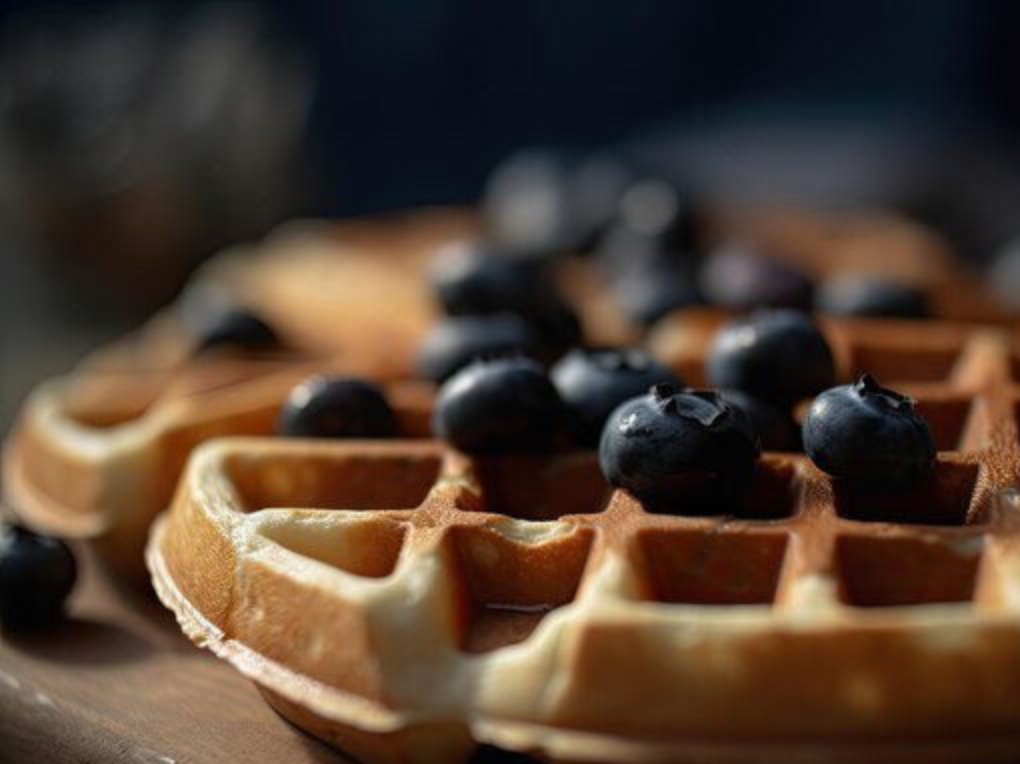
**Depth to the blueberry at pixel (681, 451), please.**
21.6 cm

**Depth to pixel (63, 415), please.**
27.8 cm

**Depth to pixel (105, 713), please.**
23.2 cm

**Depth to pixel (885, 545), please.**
20.9 cm

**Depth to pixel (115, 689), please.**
23.7 cm

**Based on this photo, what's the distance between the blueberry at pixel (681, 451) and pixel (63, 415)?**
10.1 cm

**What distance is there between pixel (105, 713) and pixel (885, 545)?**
8.7 cm

